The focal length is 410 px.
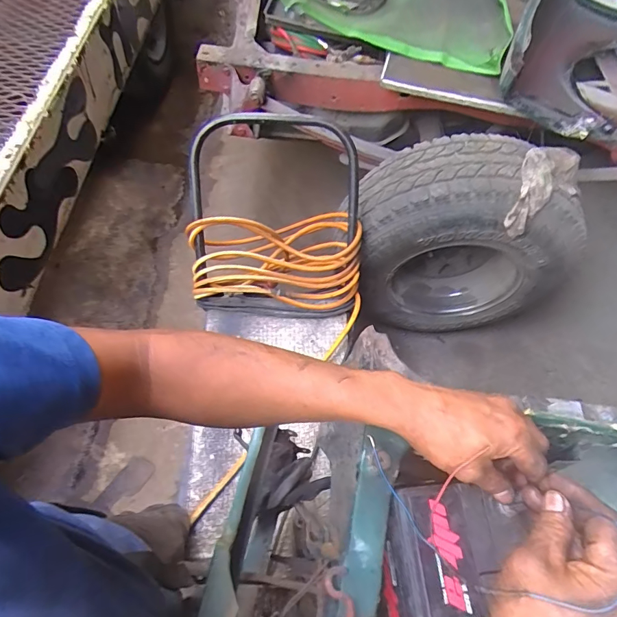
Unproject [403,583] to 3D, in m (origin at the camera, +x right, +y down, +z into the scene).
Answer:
(0.089, 0.258, 0.383)

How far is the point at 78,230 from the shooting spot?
5.521ft

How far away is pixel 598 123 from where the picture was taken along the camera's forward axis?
3.127 ft

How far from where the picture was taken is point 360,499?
1.283 ft

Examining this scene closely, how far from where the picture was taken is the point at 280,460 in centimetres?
66.2

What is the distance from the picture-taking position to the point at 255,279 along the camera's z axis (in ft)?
3.676

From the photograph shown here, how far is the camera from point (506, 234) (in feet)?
3.384

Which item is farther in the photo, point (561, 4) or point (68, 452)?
point (561, 4)

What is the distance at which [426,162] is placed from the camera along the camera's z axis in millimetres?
1048

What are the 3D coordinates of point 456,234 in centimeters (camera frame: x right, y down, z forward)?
(38.1, -19.0, 105.2)

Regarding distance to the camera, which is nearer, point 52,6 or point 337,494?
point 337,494

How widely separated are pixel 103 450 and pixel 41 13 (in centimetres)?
122.9

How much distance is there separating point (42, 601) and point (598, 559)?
347mm

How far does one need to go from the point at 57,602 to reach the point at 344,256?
92.4 centimetres

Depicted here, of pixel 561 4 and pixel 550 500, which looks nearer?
pixel 550 500

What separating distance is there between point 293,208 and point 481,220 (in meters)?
1.026

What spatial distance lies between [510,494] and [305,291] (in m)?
0.822

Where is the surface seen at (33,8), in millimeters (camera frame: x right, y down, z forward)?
(-700, -763, 1038)

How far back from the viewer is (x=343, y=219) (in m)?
1.151

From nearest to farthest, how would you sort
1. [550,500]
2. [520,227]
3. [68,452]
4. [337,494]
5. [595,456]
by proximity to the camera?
[550,500]
[595,456]
[337,494]
[520,227]
[68,452]

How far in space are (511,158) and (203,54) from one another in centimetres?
92.3

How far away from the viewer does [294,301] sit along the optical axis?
3.706 ft

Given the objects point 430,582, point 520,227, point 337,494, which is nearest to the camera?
point 430,582
